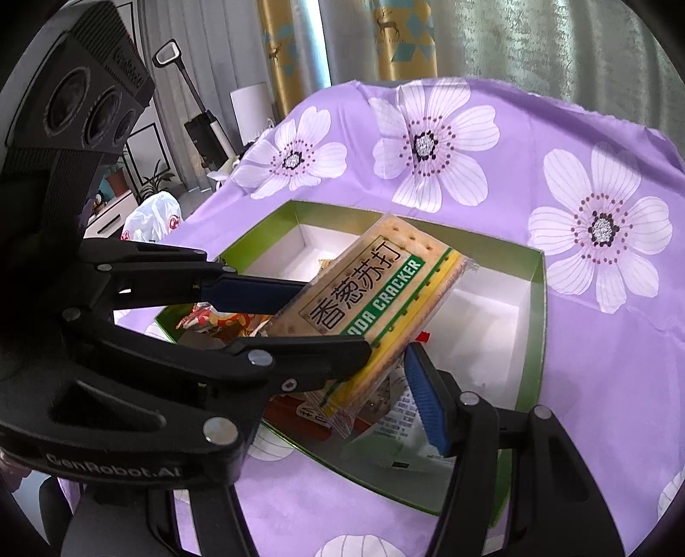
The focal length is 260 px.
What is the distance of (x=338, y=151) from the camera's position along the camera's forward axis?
463 millimetres

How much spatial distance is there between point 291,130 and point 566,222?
55.1cm

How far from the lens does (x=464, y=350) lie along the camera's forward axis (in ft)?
0.65

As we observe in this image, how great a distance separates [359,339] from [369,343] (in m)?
0.01

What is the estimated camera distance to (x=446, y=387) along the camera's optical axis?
0.08m

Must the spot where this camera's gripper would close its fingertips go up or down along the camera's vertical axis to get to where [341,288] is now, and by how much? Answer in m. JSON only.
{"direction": "up", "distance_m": 0.032}

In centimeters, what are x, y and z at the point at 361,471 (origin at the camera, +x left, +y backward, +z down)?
(-1.1, -13.8, 12.5)

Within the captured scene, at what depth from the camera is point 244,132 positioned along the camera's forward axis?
36.47 inches

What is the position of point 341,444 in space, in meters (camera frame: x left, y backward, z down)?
(0.002, -0.143, 0.104)

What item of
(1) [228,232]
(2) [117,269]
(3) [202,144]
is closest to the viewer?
(2) [117,269]

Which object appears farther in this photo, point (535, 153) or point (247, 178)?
point (247, 178)

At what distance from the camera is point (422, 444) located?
12.0 cm

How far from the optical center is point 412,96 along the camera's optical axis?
0.33 meters

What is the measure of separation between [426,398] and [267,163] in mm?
559

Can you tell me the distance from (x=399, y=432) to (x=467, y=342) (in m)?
0.11

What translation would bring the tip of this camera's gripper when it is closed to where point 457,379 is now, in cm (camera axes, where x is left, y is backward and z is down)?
(-8.8, -5.2, 4.1)

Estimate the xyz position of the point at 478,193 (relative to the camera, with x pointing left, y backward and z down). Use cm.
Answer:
(-19.8, -33.5, -12.6)

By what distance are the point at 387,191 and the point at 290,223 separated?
21.8 cm

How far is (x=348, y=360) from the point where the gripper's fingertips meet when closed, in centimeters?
3.5

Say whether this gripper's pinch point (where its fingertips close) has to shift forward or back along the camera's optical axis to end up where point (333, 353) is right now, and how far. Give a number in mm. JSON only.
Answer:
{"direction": "back", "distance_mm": 40}

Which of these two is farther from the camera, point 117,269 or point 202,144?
point 202,144

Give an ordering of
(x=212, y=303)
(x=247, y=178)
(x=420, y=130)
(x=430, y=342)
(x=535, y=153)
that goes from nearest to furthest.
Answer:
(x=212, y=303) < (x=430, y=342) < (x=535, y=153) < (x=420, y=130) < (x=247, y=178)

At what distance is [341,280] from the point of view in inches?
4.98

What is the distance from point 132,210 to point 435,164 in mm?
2097

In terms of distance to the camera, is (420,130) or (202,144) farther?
(202,144)

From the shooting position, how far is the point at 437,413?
0.230ft

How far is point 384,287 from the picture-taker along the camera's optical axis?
0.401 ft
